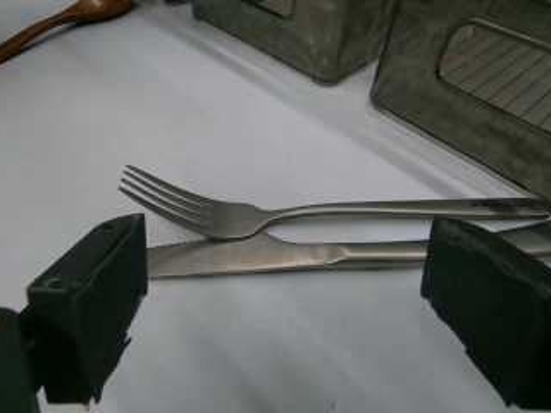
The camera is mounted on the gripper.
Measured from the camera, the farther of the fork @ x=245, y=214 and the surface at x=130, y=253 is the fork @ x=245, y=214.
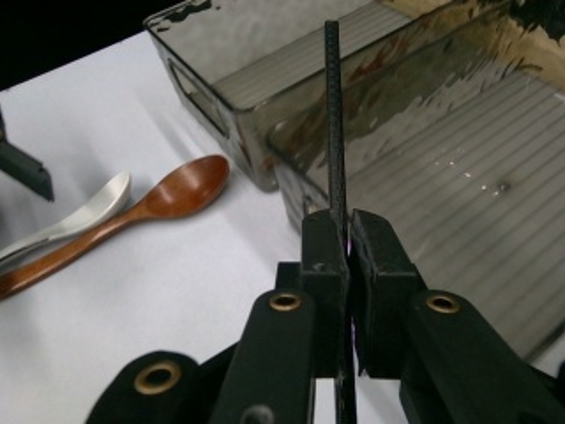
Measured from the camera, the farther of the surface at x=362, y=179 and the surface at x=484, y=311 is the surface at x=362, y=179.
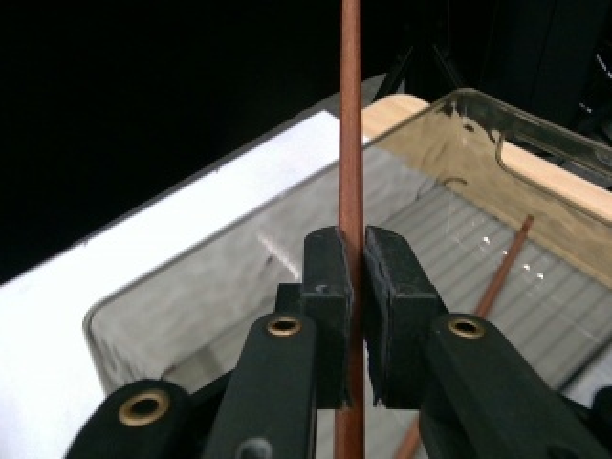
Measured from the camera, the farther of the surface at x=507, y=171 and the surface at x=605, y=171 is the surface at x=507, y=171.
